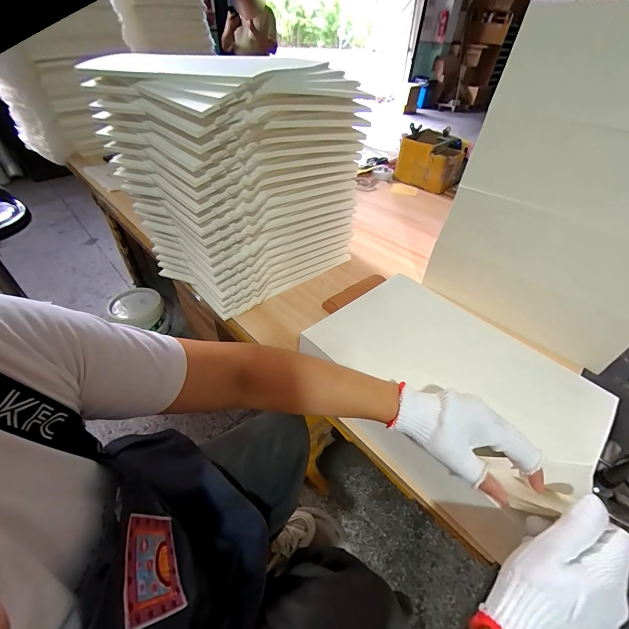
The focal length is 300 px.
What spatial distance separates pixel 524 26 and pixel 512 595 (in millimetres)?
677

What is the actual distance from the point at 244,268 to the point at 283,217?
0.404 ft

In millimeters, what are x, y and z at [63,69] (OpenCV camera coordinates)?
(-869, -848, 1044)

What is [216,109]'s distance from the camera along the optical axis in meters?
0.356

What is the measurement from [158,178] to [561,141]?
2.139 feet

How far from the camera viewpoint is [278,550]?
72.9cm

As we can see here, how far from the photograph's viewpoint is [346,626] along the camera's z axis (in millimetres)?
380

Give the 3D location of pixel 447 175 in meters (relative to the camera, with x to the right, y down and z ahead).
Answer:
(0.494, -0.517, 1.123)

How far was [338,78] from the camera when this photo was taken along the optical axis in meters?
0.540

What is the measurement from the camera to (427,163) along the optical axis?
1157 mm

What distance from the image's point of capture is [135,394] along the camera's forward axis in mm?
268

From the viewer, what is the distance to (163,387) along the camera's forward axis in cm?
28.4

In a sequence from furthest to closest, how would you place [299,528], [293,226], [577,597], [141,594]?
[299,528] > [293,226] > [141,594] > [577,597]

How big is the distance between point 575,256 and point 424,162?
78.8cm

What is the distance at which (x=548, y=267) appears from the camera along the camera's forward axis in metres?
0.567

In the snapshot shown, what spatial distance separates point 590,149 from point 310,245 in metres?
0.498

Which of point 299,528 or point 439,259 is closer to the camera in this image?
point 439,259

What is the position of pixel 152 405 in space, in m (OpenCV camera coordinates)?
(-0.153, 0.085, 0.284)

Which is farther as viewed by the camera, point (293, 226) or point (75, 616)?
point (293, 226)

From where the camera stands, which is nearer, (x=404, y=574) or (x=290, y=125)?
(x=290, y=125)

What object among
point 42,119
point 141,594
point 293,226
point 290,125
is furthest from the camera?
point 42,119

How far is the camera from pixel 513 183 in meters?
0.534

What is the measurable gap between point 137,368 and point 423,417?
0.953 feet
